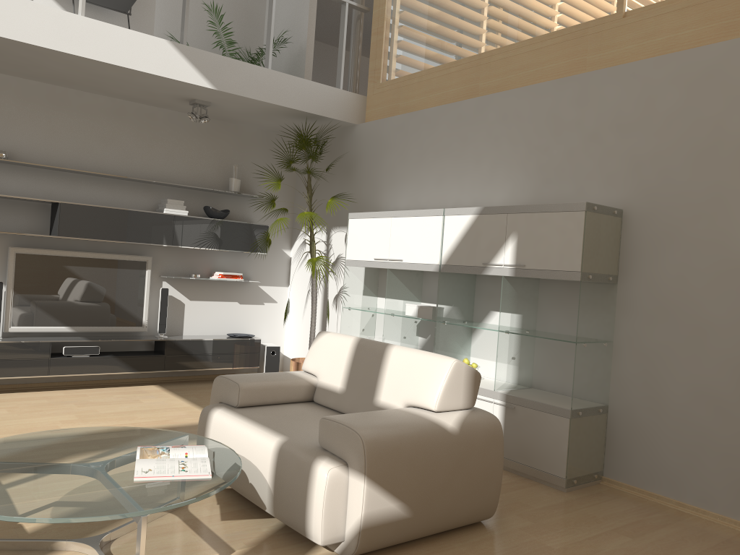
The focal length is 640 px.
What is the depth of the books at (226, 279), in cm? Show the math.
Edges: (208, 278), (243, 279)
Real span: about 36.1 cm
Apparent span = sqrt((243 - 208)^2 + (279 - 278)^2) = 35 px
Distance from the camera = focal length * real span / apparent span = 640 * 36.1 / 35 = 660.1 cm
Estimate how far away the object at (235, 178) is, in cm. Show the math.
Edges: (236, 165), (234, 192)
Real span: about 28.5 cm
Apparent span = sqrt((236 - 234)^2 + (192 - 165)^2) = 27 px
Distance from the camera = focal length * real span / apparent span = 640 * 28.5 / 27 = 675.6 cm
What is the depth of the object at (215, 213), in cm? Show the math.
Edges: (203, 208), (229, 213)
Real span: about 27.3 cm
Apparent span = sqrt((229 - 203)^2 + (213 - 208)^2) = 26 px
Distance from the camera = focal length * real span / apparent span = 640 * 27.3 / 26 = 672.0 cm
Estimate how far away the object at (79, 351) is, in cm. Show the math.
Edges: (62, 351), (100, 351)
Real span: about 33.3 cm
Apparent span = 100 - 62 = 38 px
Distance from the camera = focal length * real span / apparent span = 640 * 33.3 / 38 = 560.8 cm
